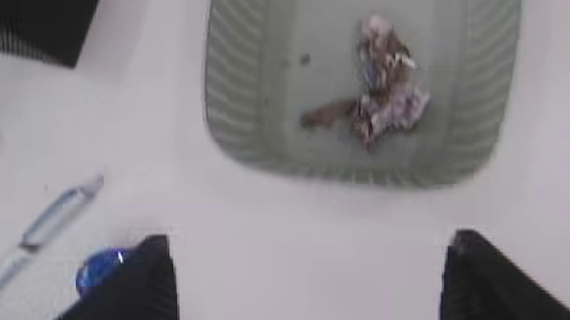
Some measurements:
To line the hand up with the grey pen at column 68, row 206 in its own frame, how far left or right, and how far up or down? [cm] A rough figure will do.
14 cm left, then 14 cm down
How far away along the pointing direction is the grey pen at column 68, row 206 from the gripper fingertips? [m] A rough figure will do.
0.24 m
